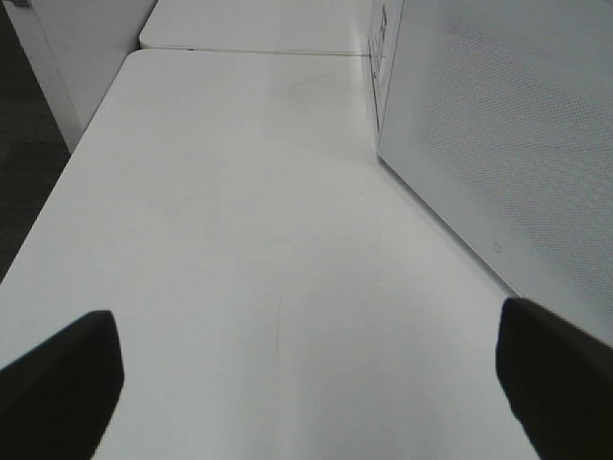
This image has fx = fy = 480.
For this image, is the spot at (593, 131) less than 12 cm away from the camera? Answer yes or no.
No
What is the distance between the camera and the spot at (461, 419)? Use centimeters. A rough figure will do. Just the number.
36
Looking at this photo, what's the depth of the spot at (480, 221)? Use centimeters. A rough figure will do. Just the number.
42
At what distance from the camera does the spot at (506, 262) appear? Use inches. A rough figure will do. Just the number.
16
